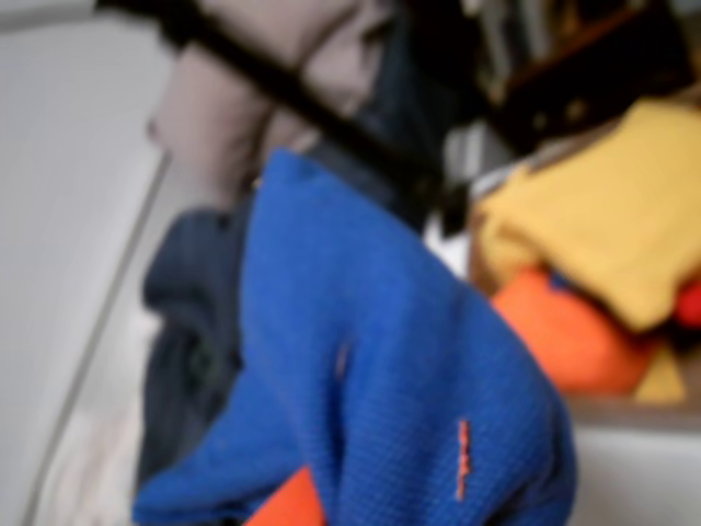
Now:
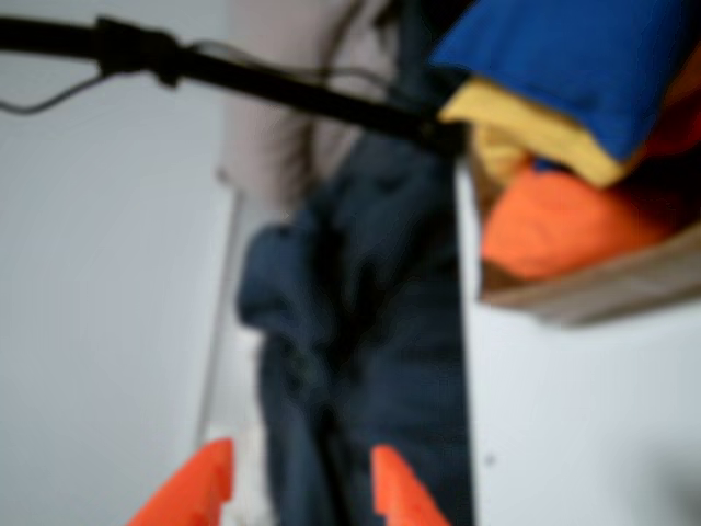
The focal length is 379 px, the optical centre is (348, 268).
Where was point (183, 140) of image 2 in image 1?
[114, 80]
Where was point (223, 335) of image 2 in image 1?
[113, 313]
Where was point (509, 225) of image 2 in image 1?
[514, 329]
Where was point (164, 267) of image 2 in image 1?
[56, 218]
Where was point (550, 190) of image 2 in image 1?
[562, 311]
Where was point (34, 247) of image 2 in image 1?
out of view
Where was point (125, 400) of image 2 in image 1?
out of view
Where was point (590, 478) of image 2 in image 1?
out of view
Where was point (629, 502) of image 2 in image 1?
out of view
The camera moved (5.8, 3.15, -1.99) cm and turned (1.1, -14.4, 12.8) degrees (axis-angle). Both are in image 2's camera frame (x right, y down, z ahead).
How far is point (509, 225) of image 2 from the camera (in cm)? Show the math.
In image 1: (514, 329)
Lens distortion: small
Without the rotation = (514, 329) rotated by (-1.1, 14.4, -12.8) degrees = (657, 291)
Parallax in x = 657 - 509 = 148 px
Pixels from centre = 657 - 348 = 309 px
Depth = (focal length * move right - pixels from centre * move ahead) / parallax = (379 * 5.8 - 309 * (-1.99)) / 148 = (2198.2 - (-614.91)) / 148 = 2813.11 / 148 = 19.0 cm
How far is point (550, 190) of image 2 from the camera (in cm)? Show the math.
In image 1: (562, 311)
Lens distortion: small
Without the rotation = (562, 311) rotated by (-1.1, 14.4, -12.8) degrees = (718, 257)
Parallax in x = 718 - 550 = 168 px
Pixels from centre = 718 - 348 = 370 px
Depth = (focal length * move right - pixels from centre * move ahead) / parallax = (379 * 5.8 - 370 * (-1.99)) / 168 = (2198.2 - (-736.3)) / 168 = 2934.5 / 168 = 17.5 cm
